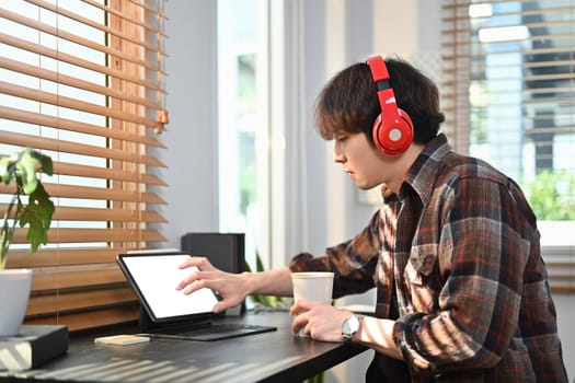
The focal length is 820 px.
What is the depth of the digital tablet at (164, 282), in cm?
188.9
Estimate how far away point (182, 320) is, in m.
1.892
